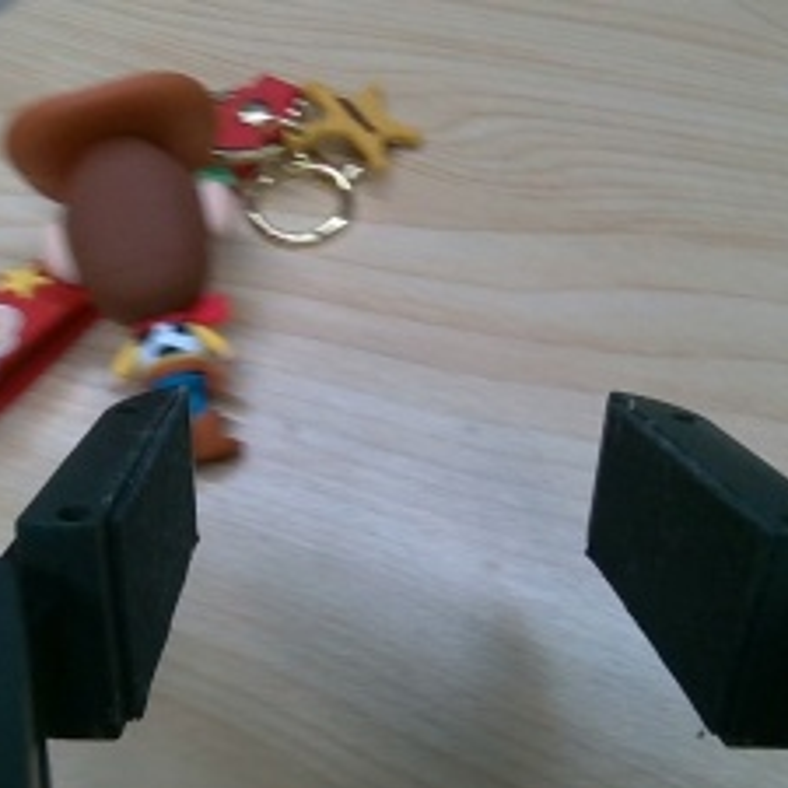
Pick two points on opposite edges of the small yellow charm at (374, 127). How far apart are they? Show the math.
Real size ~ 2.6 cm
Edge pixels: (311, 112), (420, 139)
Size in pixels = sqrt((420 - 311)**2 + (139 - 112)**2) = 112 px
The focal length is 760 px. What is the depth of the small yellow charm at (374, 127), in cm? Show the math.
Depth = focal length * real size / size in pixels = 760 * 2.6 / 112 = 17.6 cm
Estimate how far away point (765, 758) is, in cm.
11.3
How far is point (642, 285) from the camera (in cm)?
15.8
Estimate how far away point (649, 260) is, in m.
0.161
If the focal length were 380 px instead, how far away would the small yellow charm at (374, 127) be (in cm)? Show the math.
Depth = focal length * real size / size in pixels = 380 * 2.6 / 112 = 8.8 cm
